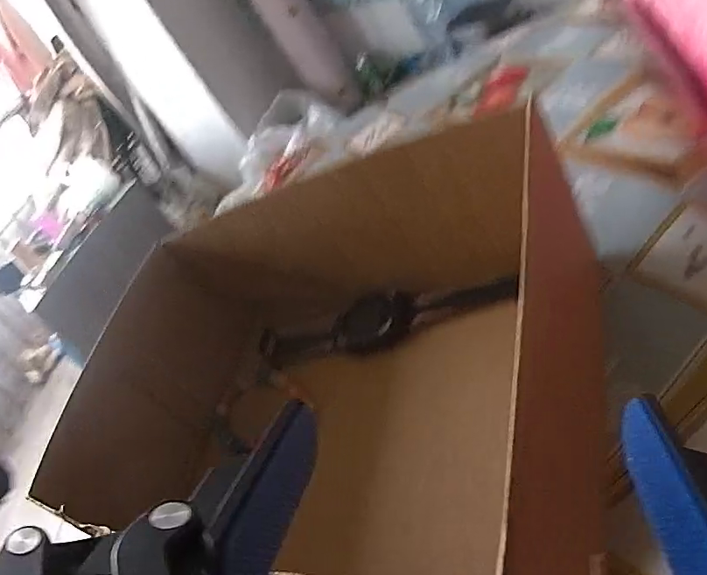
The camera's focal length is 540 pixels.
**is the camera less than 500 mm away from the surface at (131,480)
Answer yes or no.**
Yes.

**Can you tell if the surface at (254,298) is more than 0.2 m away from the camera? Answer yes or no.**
Yes.

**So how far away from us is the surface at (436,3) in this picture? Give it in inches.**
70.0 in.

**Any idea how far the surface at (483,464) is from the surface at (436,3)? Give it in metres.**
1.922 m.

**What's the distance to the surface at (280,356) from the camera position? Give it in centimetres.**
37.9 cm.

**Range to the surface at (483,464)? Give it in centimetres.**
24.0 cm.

